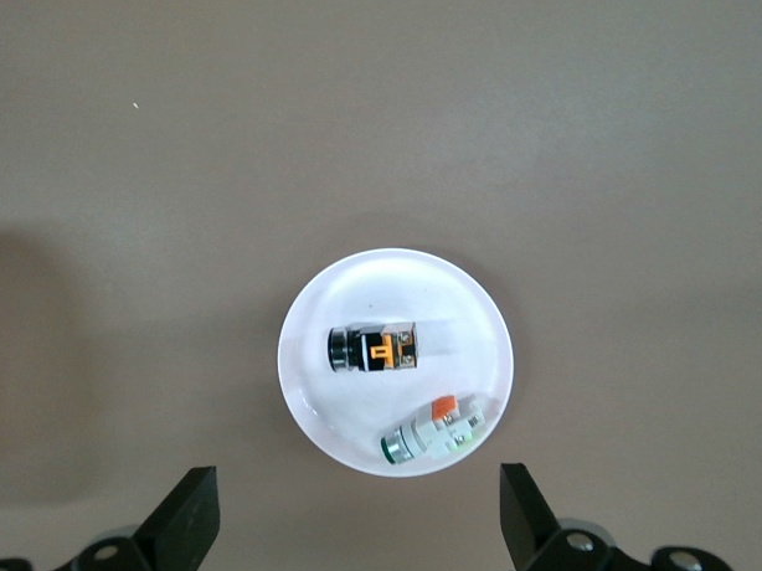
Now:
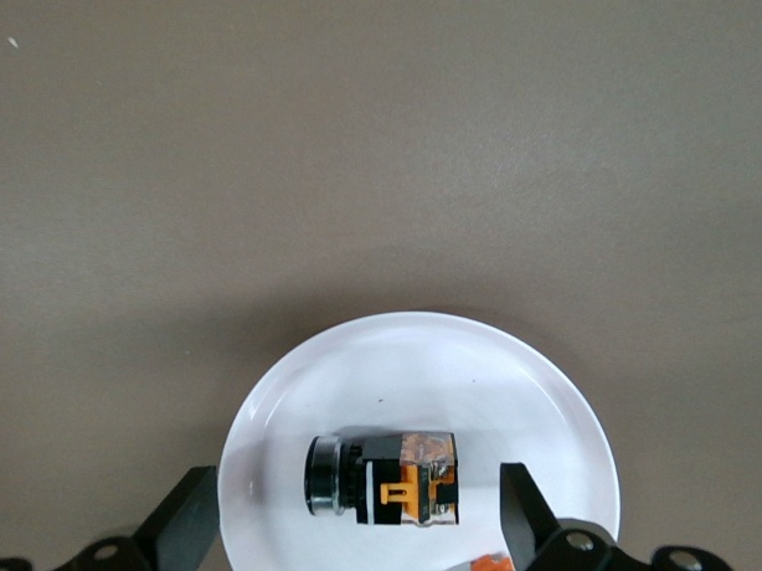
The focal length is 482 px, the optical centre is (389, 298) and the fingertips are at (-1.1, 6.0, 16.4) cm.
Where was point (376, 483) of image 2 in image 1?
[368, 347]
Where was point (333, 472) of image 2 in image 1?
[343, 346]
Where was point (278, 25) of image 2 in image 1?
[293, 82]
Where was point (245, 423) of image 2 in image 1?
[291, 323]
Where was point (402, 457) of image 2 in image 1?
[382, 332]
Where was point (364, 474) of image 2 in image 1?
[360, 342]
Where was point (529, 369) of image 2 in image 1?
[458, 280]
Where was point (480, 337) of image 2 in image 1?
[428, 263]
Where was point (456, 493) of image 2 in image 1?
[414, 350]
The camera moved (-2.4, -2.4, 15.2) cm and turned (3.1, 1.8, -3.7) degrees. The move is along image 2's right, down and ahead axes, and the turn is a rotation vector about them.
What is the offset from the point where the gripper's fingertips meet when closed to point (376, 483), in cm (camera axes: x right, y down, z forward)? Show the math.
In image 1: (368, 347)
Lens distortion: small
Corrected for the turn = (368, 347) rotated by (-3.1, -1.8, 3.7) degrees = (349, 372)
Shift in y = 372 - 483 = -111 px
Pixels from centre = 372 - 298 = 74 px
Depth = (focal length * move down - pixels from centre * move ahead) / shift = (482 * (-2.4) - 74 * 15.2) / (-111) = (-1156.8 - 1124.8) / (-111) = -2281.6 / (-111) = 20.6 cm
Right of the camera = (x - centre x) * depth / focal length = (376 - 389) * 20.6 / 482 = -0.6 cm
Down from the camera = (y - centre y) * depth / focal length = (483 - 298) * 20.6 / 482 = 7.9 cm
Offset = (right, down, depth) - fingertips = (-0.6, 7.9, 20.6) - (-1.1, 6.0, 16.4) = (0.5, 1.9, 4.2) cm
Between the fingers? no
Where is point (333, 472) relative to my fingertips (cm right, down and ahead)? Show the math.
In image 1: (343, 346)
Lens distortion: small
Corrected for the turn = (343, 346) rotated by (-3.1, -1.8, 3.7) degrees = (323, 369)
Shift in y = 369 - 472 = -103 px
Pixels from centre = 369 - 298 = 71 px
Depth = (focal length * move down - pixels from centre * move ahead) / shift = (482 * (-2.4) - 71 * 15.2) / (-103) = (-1156.8 - 1079.2) / (-103) = -2236 / (-103) = 21.7 cm
Right of the camera = (x - centre x) * depth / focal length = (333 - 389) * 21.7 / 482 = -2.5 cm
Down from the camera = (y - centre y) * depth / focal length = (472 - 298) * 21.7 / 482 = 7.8 cm
Offset = (right, down, depth) - fingertips = (-2.5, 7.8, 21.7) - (-1.1, 6.0, 16.4) = (-1.4, 1.8, 5.3) cm
Between the fingers? no
